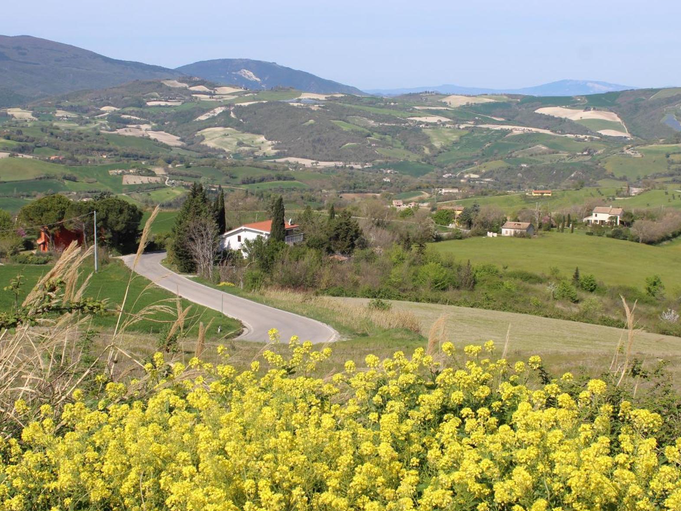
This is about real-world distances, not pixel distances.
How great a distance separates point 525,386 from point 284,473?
96.0 inches

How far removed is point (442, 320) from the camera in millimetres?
6868

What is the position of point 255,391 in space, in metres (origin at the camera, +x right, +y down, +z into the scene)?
(-0.61, 0.99, 4.90)

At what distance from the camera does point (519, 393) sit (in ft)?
17.4

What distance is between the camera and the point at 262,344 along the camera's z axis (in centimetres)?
1984

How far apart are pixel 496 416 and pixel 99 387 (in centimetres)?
359

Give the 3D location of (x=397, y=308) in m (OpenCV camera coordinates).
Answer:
(3.08, 2.91, 36.73)

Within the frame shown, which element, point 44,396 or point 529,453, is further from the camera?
point 44,396

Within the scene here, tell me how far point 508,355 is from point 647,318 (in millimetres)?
33946

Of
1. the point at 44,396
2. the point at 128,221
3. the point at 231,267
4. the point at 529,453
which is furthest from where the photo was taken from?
the point at 128,221

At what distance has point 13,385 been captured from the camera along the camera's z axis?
20.1 ft

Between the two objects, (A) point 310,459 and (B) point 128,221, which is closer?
(A) point 310,459

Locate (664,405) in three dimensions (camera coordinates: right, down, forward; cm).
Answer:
(279, 130, 584)

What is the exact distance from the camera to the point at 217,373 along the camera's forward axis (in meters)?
5.72

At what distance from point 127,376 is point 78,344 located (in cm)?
200

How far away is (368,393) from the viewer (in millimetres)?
5340

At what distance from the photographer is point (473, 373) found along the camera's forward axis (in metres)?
5.31

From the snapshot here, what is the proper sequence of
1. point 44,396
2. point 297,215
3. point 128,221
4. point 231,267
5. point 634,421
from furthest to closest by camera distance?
1. point 297,215
2. point 128,221
3. point 231,267
4. point 44,396
5. point 634,421

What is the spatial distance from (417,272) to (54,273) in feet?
163

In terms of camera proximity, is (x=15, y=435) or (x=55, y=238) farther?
(x=55, y=238)

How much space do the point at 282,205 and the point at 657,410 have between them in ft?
199

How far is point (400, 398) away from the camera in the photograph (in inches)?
212

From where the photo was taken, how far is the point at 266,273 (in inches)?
1843
